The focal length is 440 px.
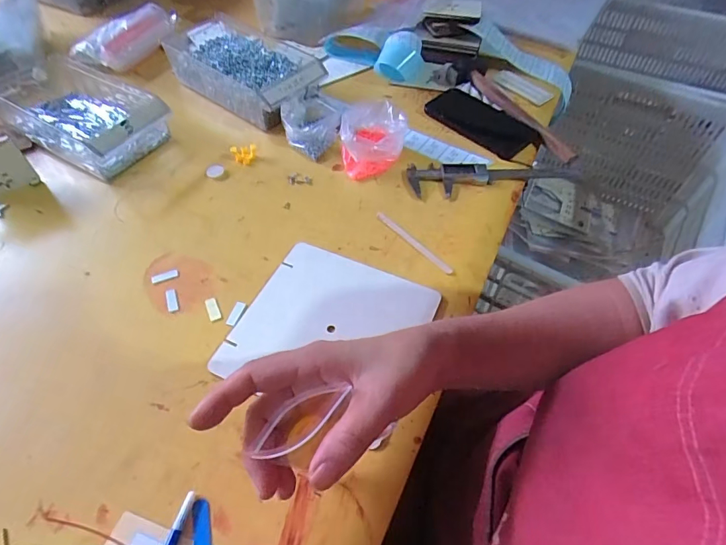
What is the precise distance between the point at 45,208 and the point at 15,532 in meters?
0.385

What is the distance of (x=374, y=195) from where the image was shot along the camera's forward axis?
565 mm

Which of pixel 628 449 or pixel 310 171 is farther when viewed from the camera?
pixel 310 171

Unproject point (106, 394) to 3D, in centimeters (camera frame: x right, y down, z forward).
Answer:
(-23.7, 11.2, 40.3)

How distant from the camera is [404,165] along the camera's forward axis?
59.7 cm

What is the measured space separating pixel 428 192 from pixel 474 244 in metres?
0.100

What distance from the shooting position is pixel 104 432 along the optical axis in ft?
1.260

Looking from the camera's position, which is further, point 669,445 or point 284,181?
point 284,181

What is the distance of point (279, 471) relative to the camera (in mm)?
285

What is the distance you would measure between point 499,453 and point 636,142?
3.168ft

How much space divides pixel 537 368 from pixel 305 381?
18.2 cm

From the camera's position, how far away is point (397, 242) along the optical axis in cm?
52.0

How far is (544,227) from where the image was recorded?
989mm

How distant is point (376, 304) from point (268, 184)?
0.236m

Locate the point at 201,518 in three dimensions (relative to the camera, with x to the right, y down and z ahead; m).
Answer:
(-0.127, 0.193, 0.344)

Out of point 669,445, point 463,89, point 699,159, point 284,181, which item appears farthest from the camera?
point 699,159

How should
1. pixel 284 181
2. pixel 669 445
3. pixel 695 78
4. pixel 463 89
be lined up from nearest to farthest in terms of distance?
pixel 669 445 < pixel 284 181 < pixel 463 89 < pixel 695 78

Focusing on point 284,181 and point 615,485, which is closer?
point 615,485

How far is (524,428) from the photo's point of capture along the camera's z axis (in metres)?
0.398

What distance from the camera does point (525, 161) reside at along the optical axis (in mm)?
618

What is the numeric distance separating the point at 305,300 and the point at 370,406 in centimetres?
21.4

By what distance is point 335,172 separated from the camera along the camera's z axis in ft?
1.941

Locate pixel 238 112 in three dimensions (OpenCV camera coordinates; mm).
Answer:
(-191, -246, 667)
